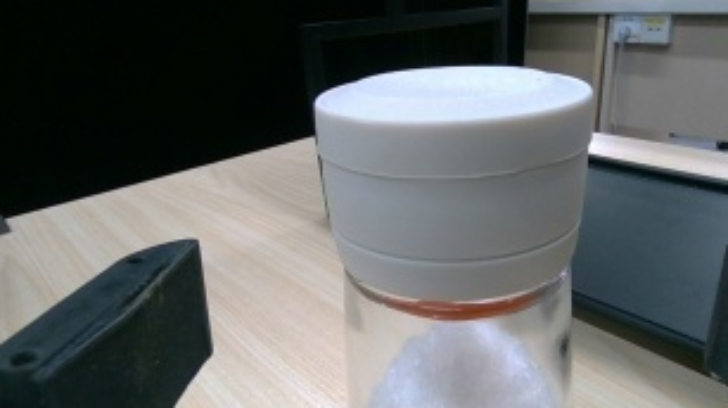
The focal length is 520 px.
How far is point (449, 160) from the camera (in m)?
0.09
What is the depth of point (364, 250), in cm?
10.6
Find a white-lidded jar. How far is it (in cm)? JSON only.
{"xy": [454, 143], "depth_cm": 8.9}
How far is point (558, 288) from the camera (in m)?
0.12
